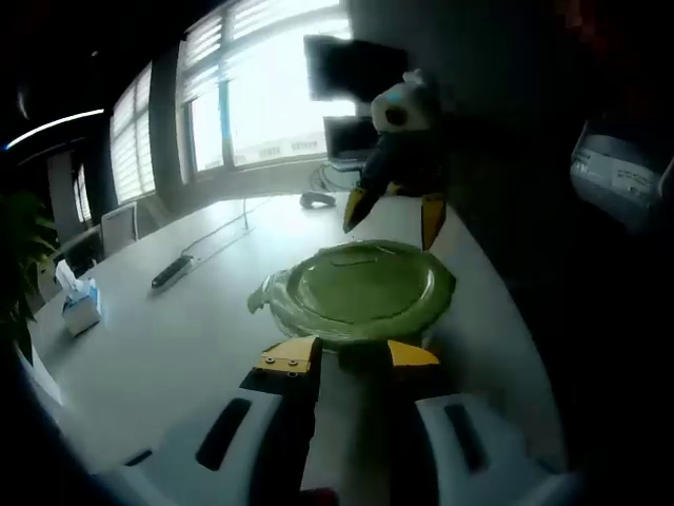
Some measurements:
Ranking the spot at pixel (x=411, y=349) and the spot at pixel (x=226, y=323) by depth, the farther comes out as the spot at pixel (x=226, y=323).
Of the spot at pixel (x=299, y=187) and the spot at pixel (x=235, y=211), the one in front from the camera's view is the spot at pixel (x=235, y=211).
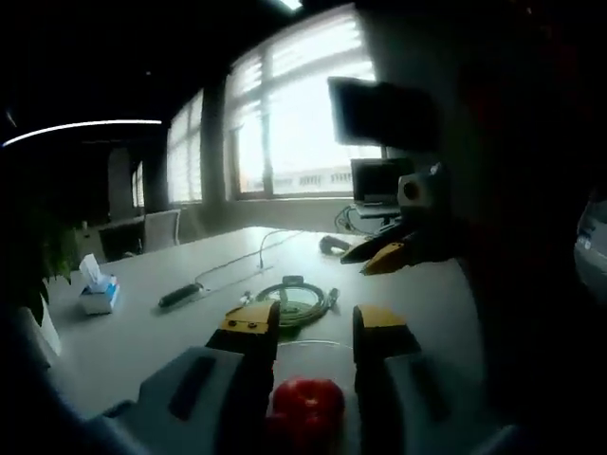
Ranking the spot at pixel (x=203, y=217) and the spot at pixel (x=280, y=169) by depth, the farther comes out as the spot at pixel (x=203, y=217).
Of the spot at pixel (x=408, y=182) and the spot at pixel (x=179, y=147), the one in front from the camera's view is the spot at pixel (x=408, y=182).
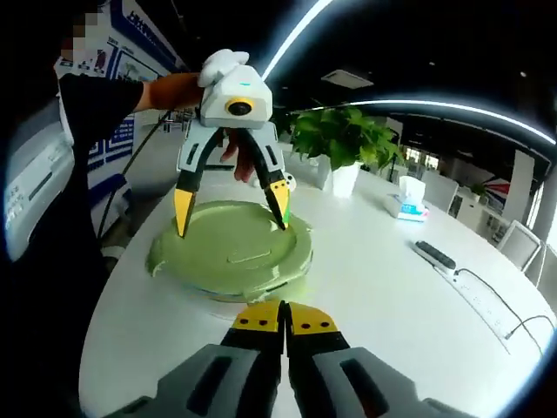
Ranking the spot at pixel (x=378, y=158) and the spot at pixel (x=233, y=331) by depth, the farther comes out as the spot at pixel (x=378, y=158).
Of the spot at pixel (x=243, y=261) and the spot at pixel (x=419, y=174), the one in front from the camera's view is the spot at pixel (x=243, y=261).
